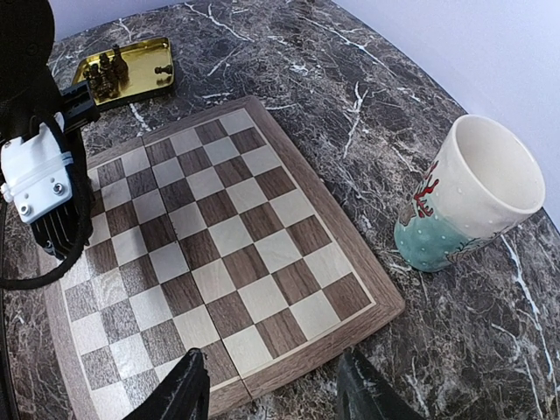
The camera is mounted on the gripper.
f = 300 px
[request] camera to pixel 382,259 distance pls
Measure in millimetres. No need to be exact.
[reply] Around 279 millimetres
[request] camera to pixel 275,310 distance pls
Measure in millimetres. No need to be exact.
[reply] Around 223 millimetres
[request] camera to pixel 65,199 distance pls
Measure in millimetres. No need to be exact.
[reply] Around 141 millimetres
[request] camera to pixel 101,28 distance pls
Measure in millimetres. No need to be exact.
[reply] Around 526 millimetres
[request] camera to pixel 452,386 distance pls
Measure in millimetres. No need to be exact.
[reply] Around 213 millimetres
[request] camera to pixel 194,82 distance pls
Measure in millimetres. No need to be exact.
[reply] Around 406 millimetres
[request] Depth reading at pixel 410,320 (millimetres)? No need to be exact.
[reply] Around 247 millimetres
